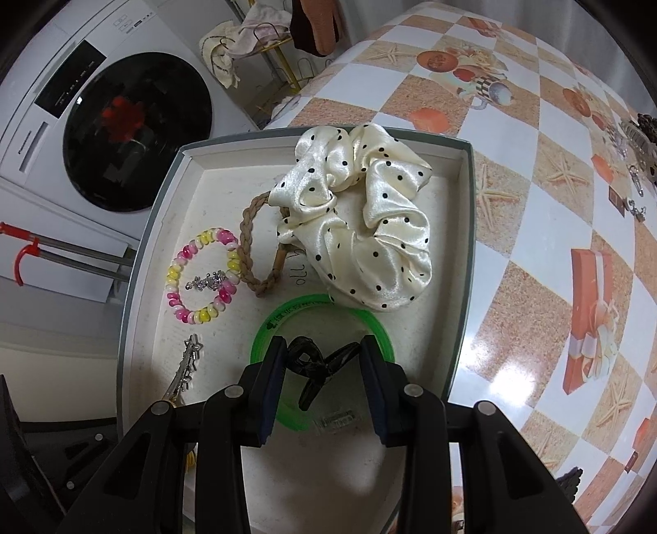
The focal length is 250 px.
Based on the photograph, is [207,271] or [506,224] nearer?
[506,224]

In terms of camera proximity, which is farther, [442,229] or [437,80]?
[437,80]

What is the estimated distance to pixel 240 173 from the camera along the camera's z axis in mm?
180

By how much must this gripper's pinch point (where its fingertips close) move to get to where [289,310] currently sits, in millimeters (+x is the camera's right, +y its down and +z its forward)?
(-19, -20, 6)

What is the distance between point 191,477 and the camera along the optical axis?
0.14 meters

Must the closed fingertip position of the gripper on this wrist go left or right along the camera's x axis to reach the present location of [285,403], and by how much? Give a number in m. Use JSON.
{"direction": "left", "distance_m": 0.022}

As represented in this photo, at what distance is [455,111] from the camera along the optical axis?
0.15 m

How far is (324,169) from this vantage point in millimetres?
104

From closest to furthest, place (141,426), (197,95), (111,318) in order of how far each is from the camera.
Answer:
1. (141,426)
2. (197,95)
3. (111,318)

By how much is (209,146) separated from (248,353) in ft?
0.50

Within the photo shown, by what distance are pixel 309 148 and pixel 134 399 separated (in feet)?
0.76

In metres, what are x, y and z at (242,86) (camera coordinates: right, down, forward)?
(-0.350, -0.846, 0.826)

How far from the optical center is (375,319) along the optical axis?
5.00 inches

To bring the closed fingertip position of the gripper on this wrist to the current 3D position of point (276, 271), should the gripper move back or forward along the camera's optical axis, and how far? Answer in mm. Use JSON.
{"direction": "forward", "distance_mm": 19}

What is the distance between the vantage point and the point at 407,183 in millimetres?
106

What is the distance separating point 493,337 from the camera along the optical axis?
0.375 ft

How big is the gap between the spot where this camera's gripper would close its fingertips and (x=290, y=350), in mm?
20

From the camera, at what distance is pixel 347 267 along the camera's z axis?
0.367ft

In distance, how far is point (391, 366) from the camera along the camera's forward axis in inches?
3.53

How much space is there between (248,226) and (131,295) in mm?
109

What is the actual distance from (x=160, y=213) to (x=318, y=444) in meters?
0.20

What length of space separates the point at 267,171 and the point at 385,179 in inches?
3.98

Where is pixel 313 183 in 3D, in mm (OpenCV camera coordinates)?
(-4, -41, 103)

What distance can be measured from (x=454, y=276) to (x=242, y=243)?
0.420 feet

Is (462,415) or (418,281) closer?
(462,415)

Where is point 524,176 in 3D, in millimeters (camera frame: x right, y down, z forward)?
(140, -72, 123)

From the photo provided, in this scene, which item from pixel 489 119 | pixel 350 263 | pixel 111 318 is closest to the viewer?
pixel 350 263
